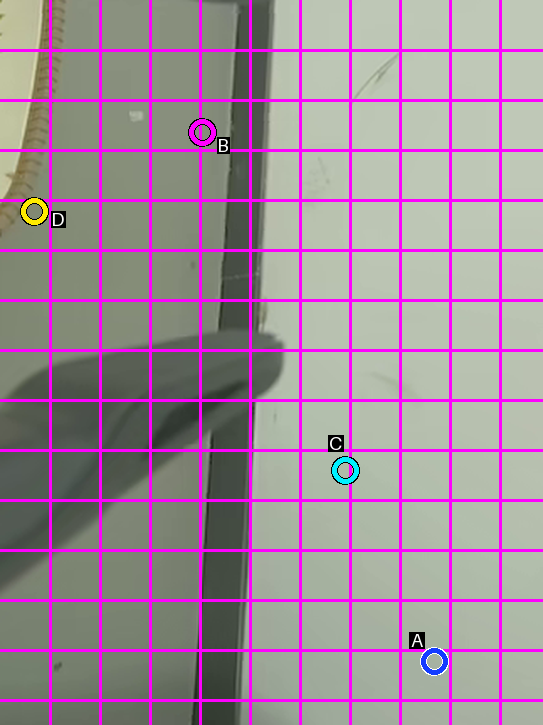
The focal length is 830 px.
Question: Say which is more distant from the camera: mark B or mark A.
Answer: Mark B.

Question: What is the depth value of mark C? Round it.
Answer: Approx. 0.60 m.

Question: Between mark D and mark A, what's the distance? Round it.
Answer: Approx. 0.38 m.

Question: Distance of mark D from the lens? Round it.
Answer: Approx. 0.59 m.

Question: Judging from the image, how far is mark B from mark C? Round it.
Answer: Approx. 0.31 m.

